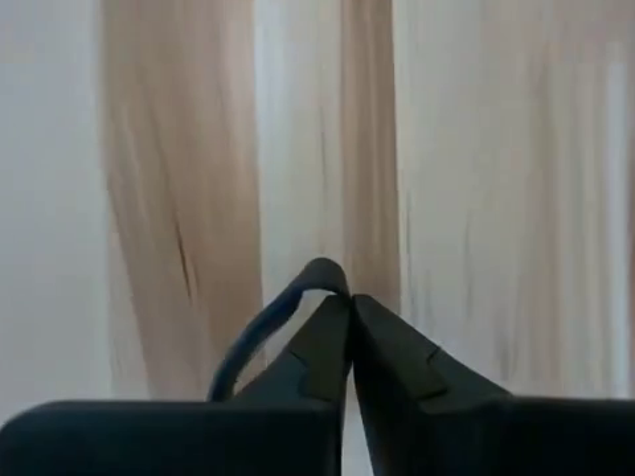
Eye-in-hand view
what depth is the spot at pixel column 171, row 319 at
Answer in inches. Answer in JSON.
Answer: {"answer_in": 4.9}
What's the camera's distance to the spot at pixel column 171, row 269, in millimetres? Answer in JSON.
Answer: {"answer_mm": 125}
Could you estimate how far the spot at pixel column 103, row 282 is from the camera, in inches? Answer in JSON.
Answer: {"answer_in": 4.8}
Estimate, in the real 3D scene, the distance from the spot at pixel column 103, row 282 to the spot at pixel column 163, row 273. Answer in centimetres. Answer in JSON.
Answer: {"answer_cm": 1.7}
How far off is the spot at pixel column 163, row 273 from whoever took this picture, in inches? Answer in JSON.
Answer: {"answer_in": 4.9}
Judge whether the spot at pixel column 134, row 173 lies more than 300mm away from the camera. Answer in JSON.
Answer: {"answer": false}
